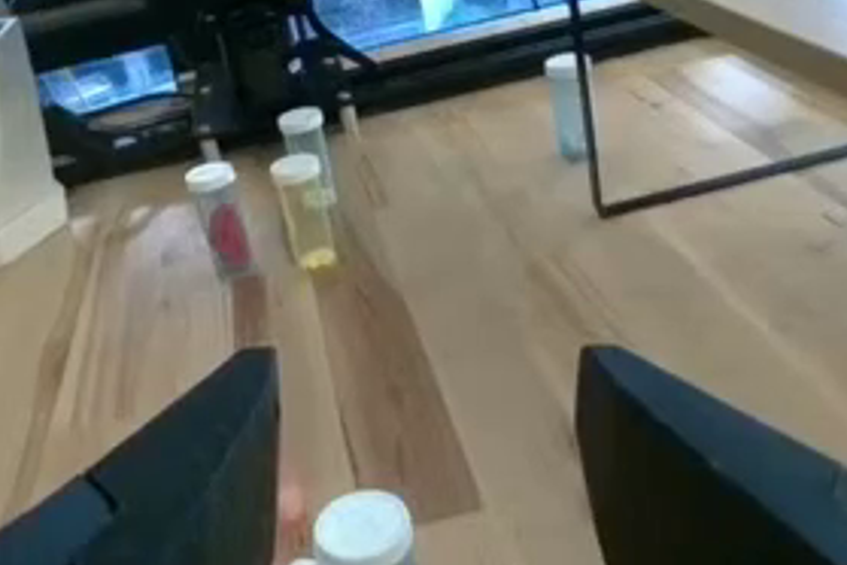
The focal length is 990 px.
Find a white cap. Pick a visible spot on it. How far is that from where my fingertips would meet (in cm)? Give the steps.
Where the fingertips would meet: at (444, 384), depth ≈ 10.9 cm
White cap: at (362, 533), depth ≈ 26.1 cm
Forward = object depth − fingertip depth = 26.1 − 10.9 = 15.2 cm
Right of the fingertips ≈ -0.7 cm
Down from the fingertips ≈ 6.5 cm
Distance = √(forward² + right² + down²) = √(15.2² + (-0.7)² + 6.5²) = 16.5 cm
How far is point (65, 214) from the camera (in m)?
0.685
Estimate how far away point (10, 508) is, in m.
0.403
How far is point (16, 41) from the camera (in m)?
0.629
